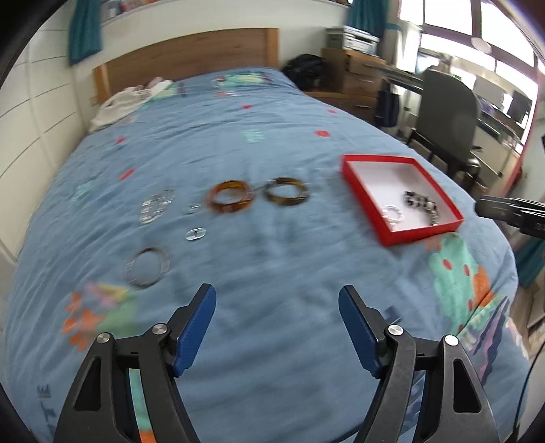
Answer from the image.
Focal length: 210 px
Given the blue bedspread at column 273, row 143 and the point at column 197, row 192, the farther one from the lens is the blue bedspread at column 273, row 143.
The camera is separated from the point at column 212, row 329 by 214 millimetres.
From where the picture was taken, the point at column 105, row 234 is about 289 millimetres away.
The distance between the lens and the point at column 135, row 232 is 297 millimetres.
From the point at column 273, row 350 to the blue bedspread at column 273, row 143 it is 459 millimetres.
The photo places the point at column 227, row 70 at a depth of 1164 millimetres.
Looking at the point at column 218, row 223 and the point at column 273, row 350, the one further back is the point at column 218, row 223.
